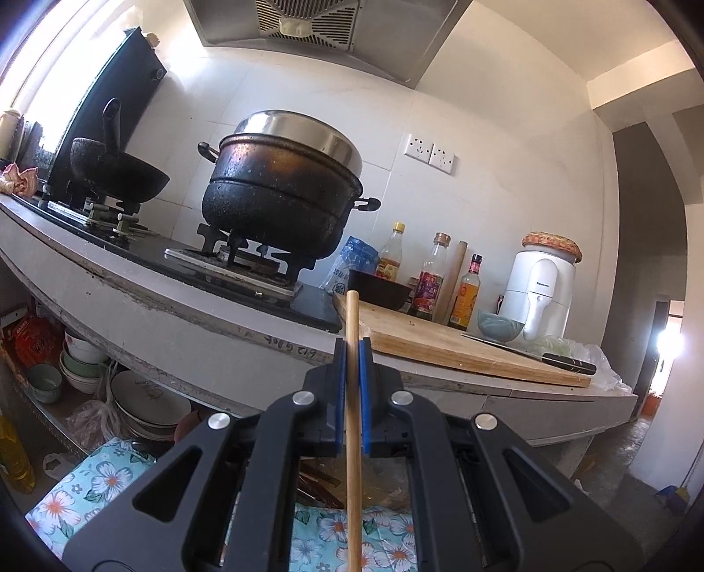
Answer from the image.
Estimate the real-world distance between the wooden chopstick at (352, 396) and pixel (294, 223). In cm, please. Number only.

31.3

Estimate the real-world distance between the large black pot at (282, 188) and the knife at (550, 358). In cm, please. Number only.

53.3

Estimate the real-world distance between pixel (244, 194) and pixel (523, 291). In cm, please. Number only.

72.3

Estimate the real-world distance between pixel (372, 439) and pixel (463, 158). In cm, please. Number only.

95.9

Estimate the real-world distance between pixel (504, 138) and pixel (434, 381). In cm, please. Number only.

104.2

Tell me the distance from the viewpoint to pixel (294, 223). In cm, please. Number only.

37.7

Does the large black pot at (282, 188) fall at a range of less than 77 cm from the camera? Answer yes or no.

yes

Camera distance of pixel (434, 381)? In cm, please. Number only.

21.3

